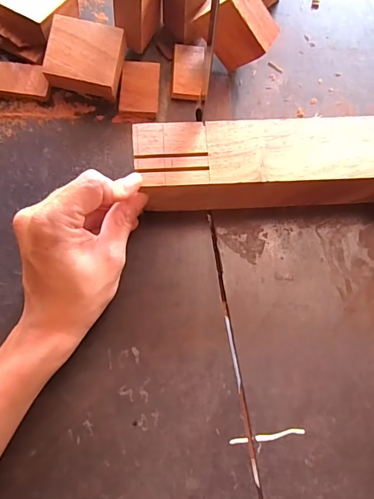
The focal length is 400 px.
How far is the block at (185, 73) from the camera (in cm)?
38.9
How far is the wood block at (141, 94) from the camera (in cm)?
38.1
